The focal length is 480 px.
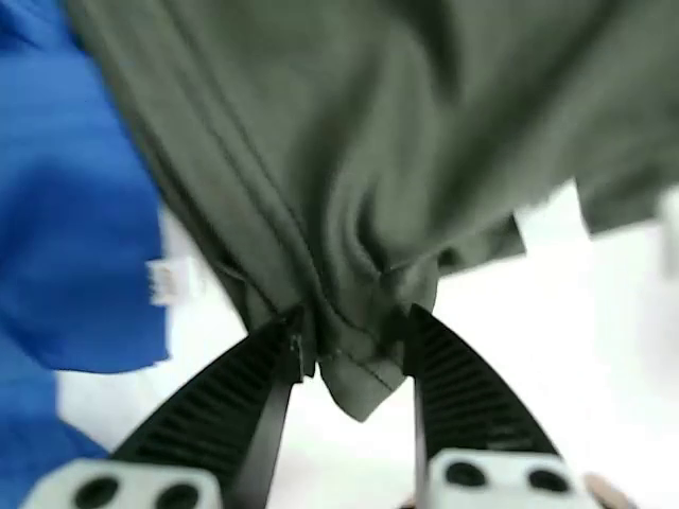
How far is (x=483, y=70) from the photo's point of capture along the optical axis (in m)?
0.124

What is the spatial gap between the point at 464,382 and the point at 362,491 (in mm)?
112

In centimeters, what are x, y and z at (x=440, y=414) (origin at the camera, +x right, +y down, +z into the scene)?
(1.9, 3.0, 8.9)

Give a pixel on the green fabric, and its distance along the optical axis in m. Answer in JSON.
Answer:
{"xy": [350, 158], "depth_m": 0.126}

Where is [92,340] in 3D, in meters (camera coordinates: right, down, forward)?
(-0.072, 0.026, 0.140)

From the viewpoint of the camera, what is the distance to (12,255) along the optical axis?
12.0cm

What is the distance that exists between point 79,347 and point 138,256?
35 millimetres

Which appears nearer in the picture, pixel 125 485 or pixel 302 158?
pixel 125 485

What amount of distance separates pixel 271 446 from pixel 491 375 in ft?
0.156

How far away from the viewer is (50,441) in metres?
0.162

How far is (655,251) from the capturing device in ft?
0.486

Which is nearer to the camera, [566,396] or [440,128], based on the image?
[440,128]

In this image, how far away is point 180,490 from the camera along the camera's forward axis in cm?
7.2

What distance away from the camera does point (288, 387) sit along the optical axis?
113 mm

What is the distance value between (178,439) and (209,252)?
63mm

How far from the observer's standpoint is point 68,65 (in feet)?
0.350

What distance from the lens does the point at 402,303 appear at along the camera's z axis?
0.136 metres
